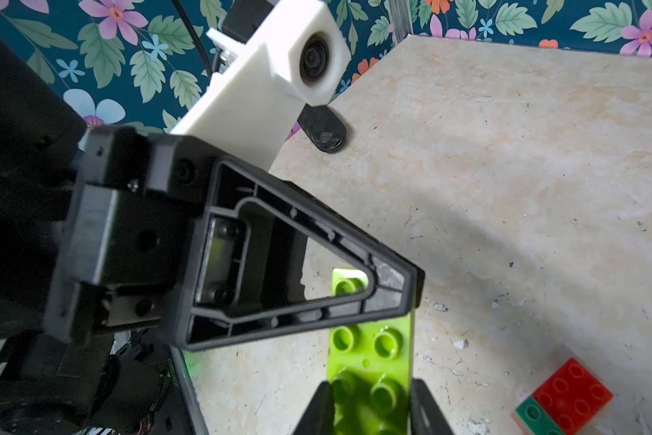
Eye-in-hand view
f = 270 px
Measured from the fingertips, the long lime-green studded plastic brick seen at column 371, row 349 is 0.017 m away.
